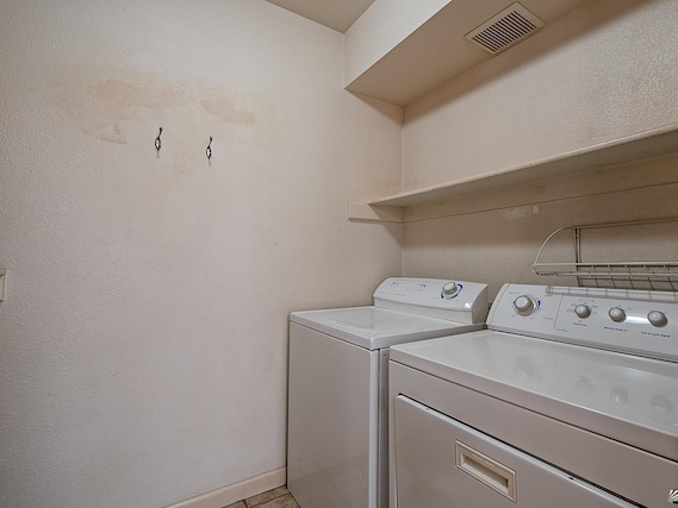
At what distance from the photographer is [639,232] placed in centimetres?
108

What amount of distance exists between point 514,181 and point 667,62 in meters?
0.56

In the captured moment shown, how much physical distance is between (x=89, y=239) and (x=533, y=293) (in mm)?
1652

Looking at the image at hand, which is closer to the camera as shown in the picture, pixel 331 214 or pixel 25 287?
pixel 25 287

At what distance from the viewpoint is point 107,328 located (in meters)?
1.24

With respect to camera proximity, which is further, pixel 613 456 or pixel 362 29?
pixel 362 29

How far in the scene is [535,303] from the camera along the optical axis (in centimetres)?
115

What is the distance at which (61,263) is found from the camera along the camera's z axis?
1181 mm

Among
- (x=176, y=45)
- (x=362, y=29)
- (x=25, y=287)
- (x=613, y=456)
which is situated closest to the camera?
(x=613, y=456)

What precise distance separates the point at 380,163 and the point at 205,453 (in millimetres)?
1731

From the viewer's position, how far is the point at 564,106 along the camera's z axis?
1284 mm

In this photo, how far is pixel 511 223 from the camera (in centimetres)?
146

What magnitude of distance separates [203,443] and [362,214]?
4.40ft

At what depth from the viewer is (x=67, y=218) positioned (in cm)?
119

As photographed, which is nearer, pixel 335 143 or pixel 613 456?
pixel 613 456

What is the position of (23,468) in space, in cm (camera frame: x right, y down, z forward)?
(-107, 73, 112)

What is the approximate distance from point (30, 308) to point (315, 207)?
1180 mm

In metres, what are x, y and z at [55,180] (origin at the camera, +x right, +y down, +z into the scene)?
(-1.01, -0.26, 1.18)

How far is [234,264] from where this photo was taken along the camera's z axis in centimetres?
149

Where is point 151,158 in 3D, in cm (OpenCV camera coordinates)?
(-75, -39, 133)

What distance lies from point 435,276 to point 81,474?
5.70ft

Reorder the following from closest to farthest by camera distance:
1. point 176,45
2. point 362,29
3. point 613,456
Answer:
point 613,456, point 176,45, point 362,29

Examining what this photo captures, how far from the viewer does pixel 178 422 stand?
135cm
